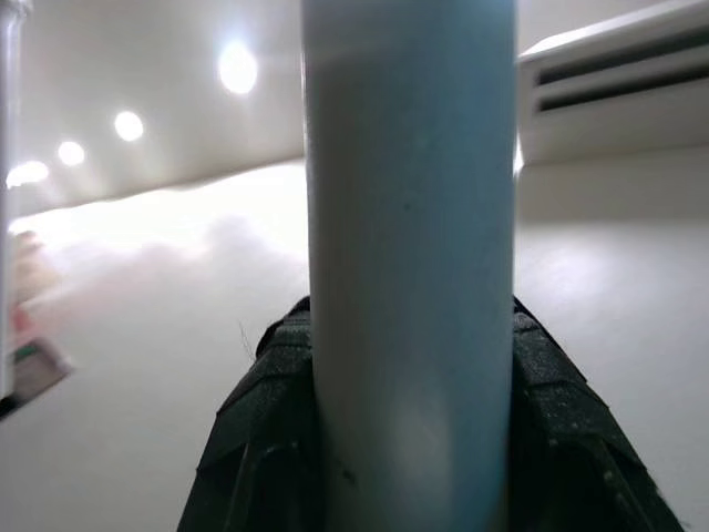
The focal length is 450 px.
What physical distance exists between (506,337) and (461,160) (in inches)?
1.02

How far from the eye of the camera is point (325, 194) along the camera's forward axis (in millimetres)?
62

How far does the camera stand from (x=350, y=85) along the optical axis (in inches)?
2.26

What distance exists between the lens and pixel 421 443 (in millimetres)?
61

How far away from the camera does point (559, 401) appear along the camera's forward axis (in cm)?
5.9

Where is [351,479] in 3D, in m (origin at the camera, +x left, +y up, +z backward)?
(0.000, -0.031, -0.065)

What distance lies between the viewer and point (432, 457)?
61 mm

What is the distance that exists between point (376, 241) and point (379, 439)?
27mm

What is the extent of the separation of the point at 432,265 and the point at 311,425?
0.029 meters

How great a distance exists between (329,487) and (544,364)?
3.6cm

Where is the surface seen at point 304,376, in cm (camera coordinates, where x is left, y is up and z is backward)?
(0.7, -1.7, -6.7)

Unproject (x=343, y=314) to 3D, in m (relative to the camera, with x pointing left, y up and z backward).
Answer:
(0.001, -0.007, -0.062)

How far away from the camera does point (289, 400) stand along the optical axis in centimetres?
6.1

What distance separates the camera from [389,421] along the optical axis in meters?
0.061

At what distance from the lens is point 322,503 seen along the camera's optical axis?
0.067m

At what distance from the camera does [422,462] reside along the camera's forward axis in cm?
6.1

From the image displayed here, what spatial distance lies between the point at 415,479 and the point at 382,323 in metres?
0.023
